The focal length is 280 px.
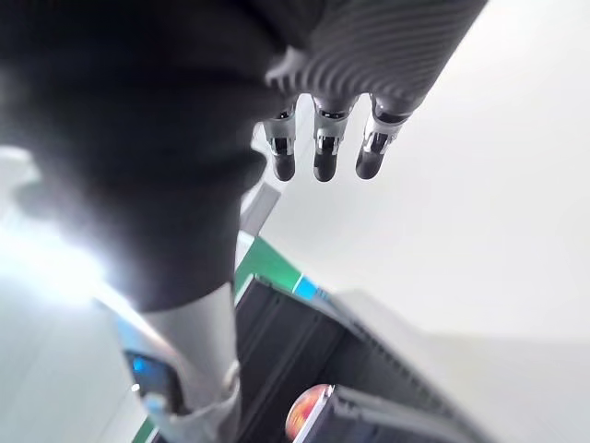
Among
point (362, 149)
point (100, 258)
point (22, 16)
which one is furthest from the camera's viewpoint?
point (362, 149)

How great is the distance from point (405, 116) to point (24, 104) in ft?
0.36

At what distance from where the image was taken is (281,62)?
63 mm

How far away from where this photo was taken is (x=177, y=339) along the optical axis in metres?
0.07

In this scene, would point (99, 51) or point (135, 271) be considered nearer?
point (99, 51)

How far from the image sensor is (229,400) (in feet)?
0.30

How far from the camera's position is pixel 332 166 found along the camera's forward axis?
0.18 m

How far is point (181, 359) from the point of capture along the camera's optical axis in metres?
0.08

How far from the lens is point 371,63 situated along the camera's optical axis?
6.7 cm

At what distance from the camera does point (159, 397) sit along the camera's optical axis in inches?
3.22

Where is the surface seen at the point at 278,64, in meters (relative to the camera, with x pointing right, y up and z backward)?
(-0.002, 0.038, -0.063)

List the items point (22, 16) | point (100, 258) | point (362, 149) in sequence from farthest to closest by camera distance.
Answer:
point (362, 149) → point (100, 258) → point (22, 16)

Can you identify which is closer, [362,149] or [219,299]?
[219,299]

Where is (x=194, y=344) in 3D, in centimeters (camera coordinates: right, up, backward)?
(-2.5, -3.1, -7.6)

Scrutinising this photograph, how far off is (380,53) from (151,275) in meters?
0.07

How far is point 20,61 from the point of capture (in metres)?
0.04

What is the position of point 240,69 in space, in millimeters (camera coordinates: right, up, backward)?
(-9, 29, -50)

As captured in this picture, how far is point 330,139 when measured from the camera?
0.504 ft

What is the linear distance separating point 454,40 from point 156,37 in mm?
63

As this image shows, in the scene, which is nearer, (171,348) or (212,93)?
(212,93)

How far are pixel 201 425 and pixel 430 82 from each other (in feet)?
0.41

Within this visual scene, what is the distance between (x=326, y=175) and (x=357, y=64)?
0.432ft

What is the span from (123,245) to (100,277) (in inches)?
0.50
